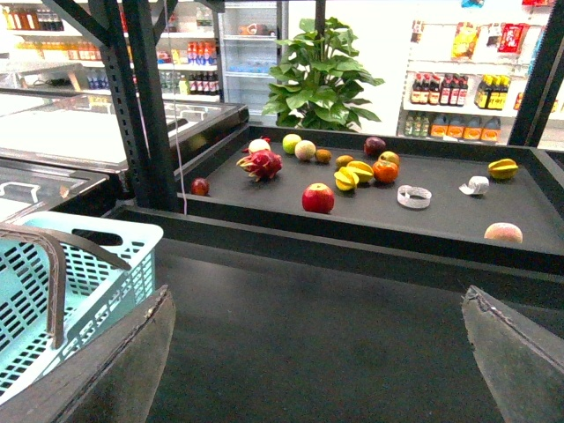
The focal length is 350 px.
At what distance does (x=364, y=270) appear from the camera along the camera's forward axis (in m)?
0.779

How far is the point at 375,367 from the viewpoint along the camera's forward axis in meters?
0.589

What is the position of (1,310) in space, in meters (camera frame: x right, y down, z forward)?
(-0.466, 0.158, 0.577)

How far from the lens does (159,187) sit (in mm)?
916

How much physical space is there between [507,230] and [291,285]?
0.551 metres

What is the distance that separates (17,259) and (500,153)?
151.9 centimetres

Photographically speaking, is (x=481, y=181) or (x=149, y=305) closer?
(x=149, y=305)

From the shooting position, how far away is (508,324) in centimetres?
8.1

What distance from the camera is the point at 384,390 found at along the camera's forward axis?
1.816 ft

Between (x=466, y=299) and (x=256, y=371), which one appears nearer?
(x=466, y=299)

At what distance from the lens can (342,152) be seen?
4.783ft

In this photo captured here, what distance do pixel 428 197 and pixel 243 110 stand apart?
951 millimetres

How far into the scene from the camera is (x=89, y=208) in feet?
2.818

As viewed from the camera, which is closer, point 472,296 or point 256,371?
point 472,296

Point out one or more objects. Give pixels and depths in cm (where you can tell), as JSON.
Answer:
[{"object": "yellow slices", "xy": [352, 174], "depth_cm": 114.1}, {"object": "red apple", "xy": [317, 198], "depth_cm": 99.4}, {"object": "raised shelf", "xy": [423, 225]}, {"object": "mango", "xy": [502, 168], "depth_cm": 118.5}]

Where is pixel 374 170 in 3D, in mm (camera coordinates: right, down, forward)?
(313, -153, 1188)

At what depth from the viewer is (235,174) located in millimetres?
1273
